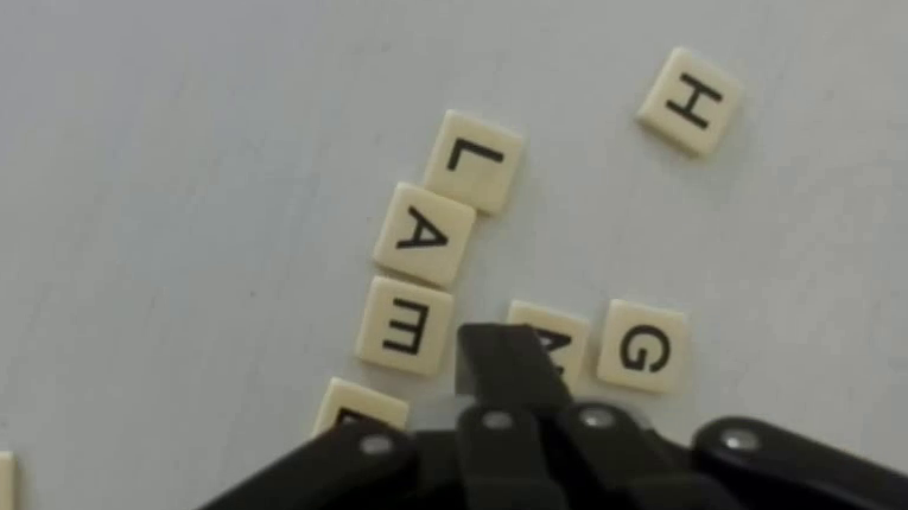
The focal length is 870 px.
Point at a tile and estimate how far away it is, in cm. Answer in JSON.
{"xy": [691, 102], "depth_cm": 19.7}
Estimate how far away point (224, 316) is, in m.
0.19
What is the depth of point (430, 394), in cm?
19.5
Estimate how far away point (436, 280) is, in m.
0.19
